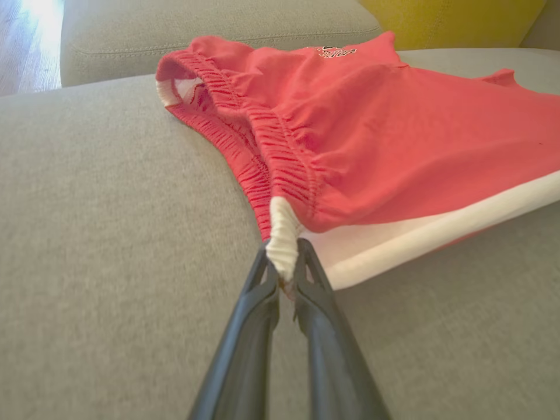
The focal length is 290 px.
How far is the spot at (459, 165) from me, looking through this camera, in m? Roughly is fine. 0.17 meters
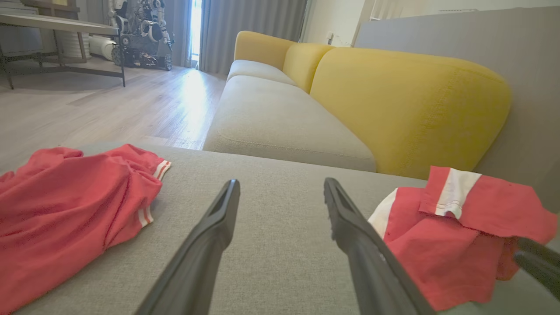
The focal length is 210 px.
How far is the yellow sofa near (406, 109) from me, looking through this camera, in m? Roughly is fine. 0.67 meters
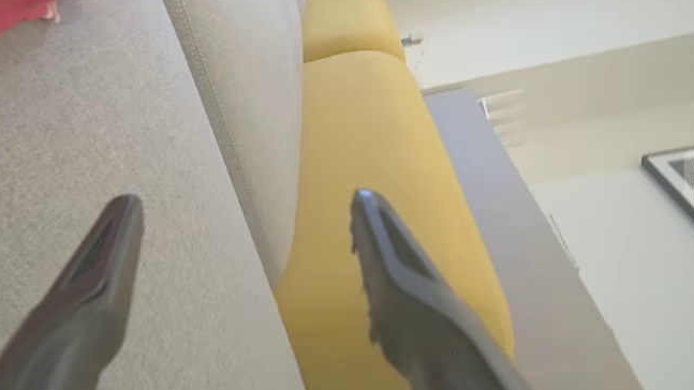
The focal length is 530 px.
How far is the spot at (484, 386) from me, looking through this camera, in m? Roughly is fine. 0.07 meters
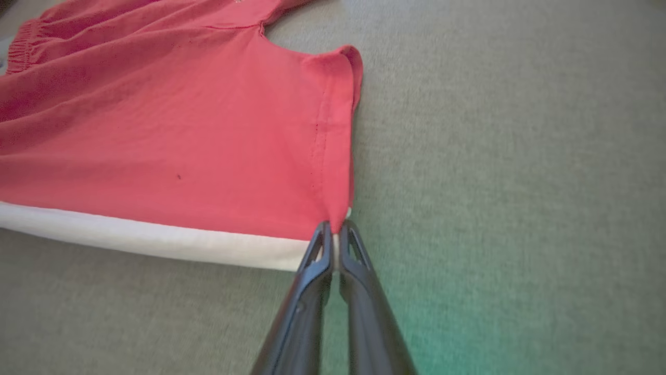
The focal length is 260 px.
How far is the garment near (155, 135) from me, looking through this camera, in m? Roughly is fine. 0.16 meters
